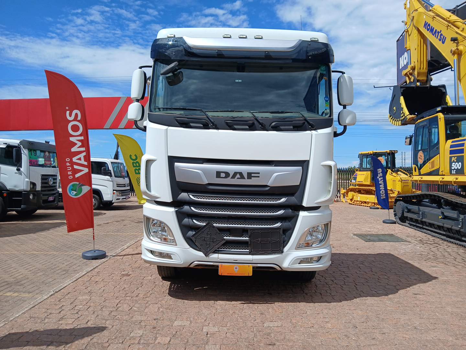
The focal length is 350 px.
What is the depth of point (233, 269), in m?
4.170
